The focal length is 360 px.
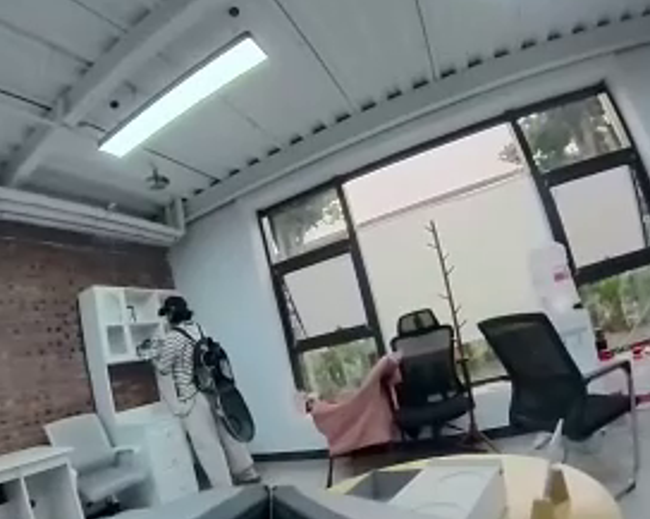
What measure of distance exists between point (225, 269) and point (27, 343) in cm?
214.4

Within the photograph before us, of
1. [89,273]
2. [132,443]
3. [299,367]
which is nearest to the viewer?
[132,443]

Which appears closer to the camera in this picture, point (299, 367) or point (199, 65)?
point (199, 65)

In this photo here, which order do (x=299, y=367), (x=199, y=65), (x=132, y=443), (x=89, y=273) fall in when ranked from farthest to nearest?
(x=299, y=367) → (x=89, y=273) → (x=132, y=443) → (x=199, y=65)

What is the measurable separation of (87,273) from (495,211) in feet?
12.41

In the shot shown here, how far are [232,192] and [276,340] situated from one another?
1626 mm

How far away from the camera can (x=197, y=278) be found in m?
4.00

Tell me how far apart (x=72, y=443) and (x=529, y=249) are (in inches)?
157.90

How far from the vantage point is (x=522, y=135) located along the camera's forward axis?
314.0cm

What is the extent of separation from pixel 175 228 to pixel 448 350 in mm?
3052

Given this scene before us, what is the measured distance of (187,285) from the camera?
4026 mm

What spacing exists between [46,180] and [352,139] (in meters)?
2.82

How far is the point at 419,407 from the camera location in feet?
8.12

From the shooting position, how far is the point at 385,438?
7.657 feet

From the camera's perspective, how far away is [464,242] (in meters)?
3.25

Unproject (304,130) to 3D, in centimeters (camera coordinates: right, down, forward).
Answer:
(-17.2, -122.6, 340.8)

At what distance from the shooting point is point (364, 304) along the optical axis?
3452 millimetres

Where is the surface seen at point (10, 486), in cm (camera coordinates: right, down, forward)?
(-198.7, 141.4, 148.9)

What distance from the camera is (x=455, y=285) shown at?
3.21m

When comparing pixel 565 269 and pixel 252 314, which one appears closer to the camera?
pixel 565 269

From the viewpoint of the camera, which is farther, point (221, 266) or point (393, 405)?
point (221, 266)

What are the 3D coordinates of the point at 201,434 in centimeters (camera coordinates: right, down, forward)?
(-97.6, 140.7, 258.0)

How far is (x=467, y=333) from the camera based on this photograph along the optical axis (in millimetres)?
3118
